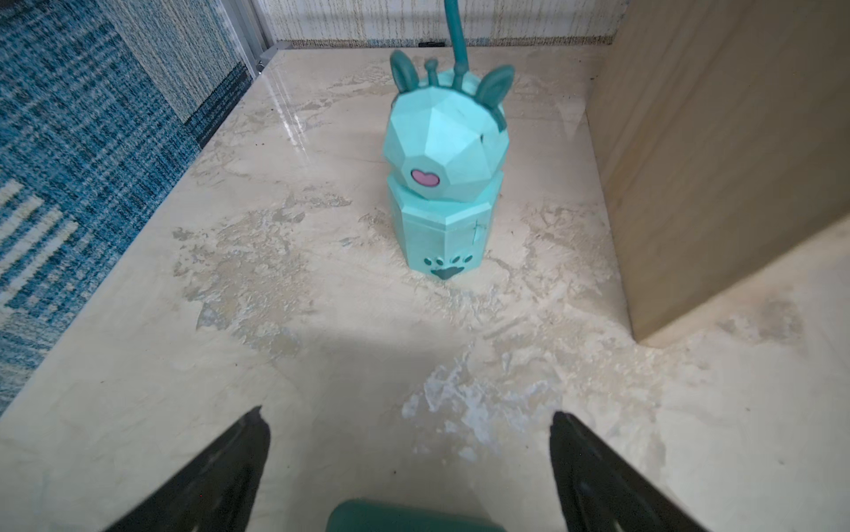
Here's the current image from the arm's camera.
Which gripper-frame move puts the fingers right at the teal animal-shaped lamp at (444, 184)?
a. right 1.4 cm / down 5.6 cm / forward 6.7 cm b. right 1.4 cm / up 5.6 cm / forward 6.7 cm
b. right 1.4 cm / up 5.6 cm / forward 6.7 cm

